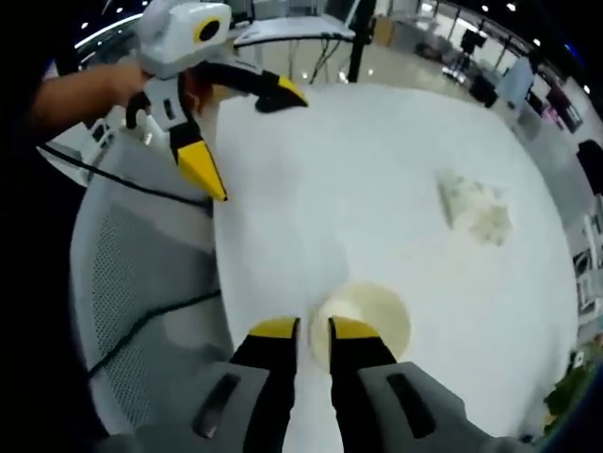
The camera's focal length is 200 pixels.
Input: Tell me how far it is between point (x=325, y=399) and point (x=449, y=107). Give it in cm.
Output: I get 78.9 centimeters.
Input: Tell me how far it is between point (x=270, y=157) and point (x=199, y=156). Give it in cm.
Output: I get 19.6 centimeters.
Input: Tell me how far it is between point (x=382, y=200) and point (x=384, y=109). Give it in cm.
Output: I get 26.6 centimeters.
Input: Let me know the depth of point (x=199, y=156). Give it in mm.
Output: The depth is 117 millimeters.
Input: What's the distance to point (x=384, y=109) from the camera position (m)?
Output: 0.380 meters from the camera.
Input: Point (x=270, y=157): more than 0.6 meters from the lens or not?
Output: No.
